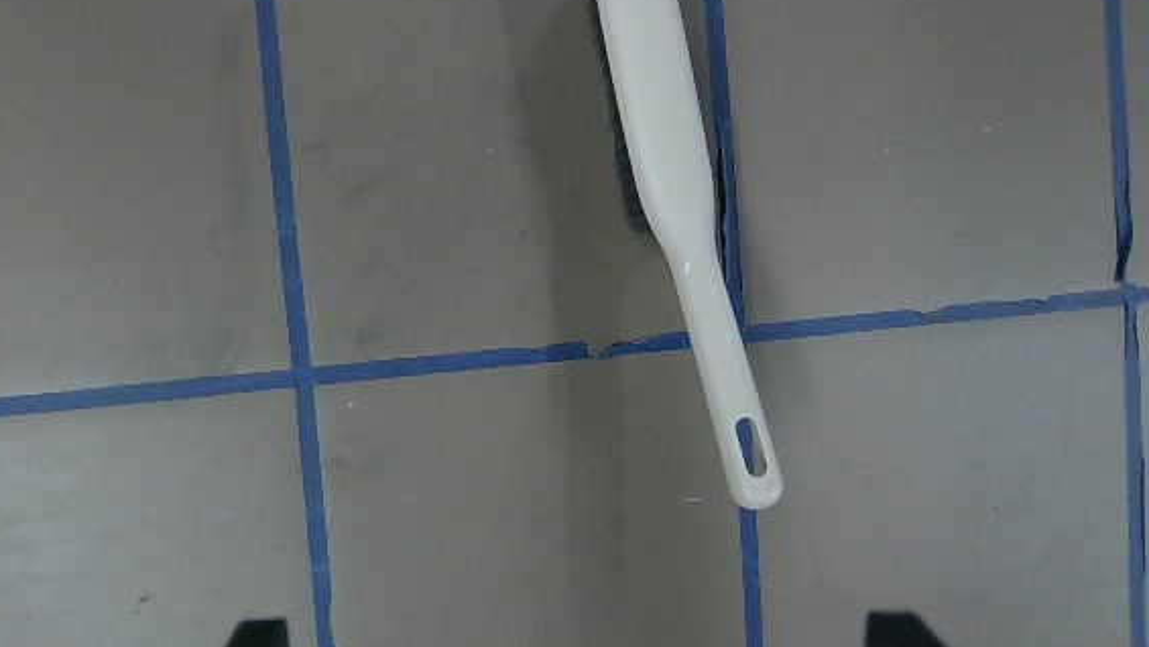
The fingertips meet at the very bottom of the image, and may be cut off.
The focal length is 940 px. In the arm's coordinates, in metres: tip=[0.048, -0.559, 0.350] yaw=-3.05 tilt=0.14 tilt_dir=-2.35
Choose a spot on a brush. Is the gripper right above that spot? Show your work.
Brush: pixel (641, 19)
Spot straight below the gripper: (461, 400)
Gap right in the picture ≈ 0.087 m
Gap up in the picture ≈ 0.188 m
Picture right, in the arm's axes = (cos(yaw), sin(yaw)) = (cos(-3.05), sin(-3.05)) = (-0.996, -0.091)
Picture up, in the arm's axes = (-sin(yaw), cos(yaw)) = (0.091, -0.996)
Move = gap right × picture right + gap up × picture up = 0.087 × (-0.996, -0.091) + 0.188 × (0.091, -0.996) = (-0.070, -0.195) m
New position = tip + move = (0.048, -0.559) + (-0.070, -0.195) = (-0.022, -0.754) m
Length of the move = √((-0.070)² + (-0.195)²) = 0.207 m
Lined up (within 0.02 m)? 0.207 ≥ 0.02, so no
